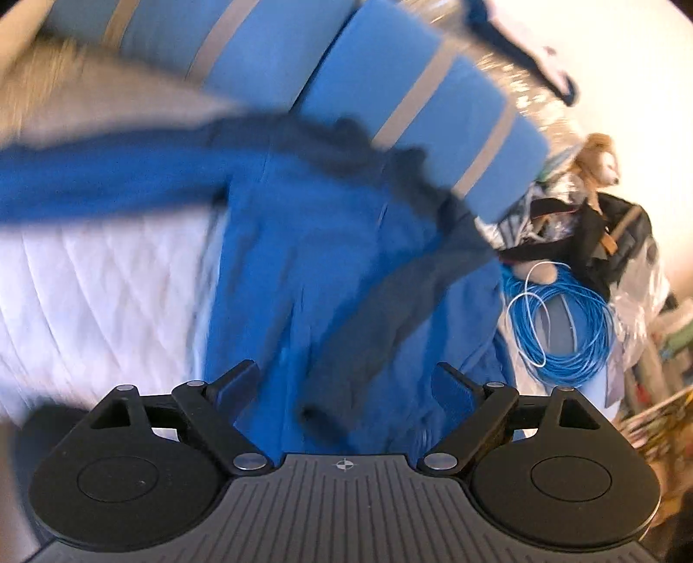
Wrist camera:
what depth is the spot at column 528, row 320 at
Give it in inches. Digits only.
25.5
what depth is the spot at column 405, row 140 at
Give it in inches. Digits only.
22.8
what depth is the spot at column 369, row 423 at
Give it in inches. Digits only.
11.5
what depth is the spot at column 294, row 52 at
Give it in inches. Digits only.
17.8
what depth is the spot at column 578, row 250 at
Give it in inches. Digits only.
25.9
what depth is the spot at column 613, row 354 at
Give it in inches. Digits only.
22.8
